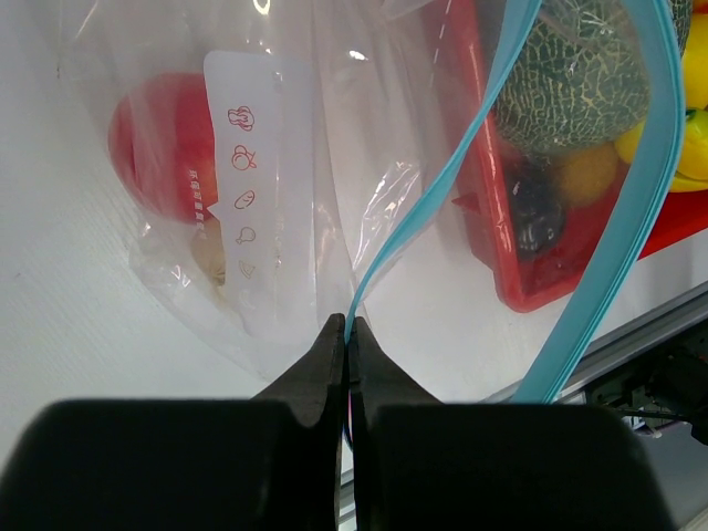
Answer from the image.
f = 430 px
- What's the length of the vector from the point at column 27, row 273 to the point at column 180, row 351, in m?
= 0.111
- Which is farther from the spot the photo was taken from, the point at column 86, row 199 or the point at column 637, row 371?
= point at column 637, row 371
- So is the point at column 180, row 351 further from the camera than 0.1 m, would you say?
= Yes.
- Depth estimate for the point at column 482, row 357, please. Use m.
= 0.416
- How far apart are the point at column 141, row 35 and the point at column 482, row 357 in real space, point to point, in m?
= 0.372
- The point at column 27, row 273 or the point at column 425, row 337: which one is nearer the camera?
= point at column 27, row 273
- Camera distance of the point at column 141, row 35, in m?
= 0.249
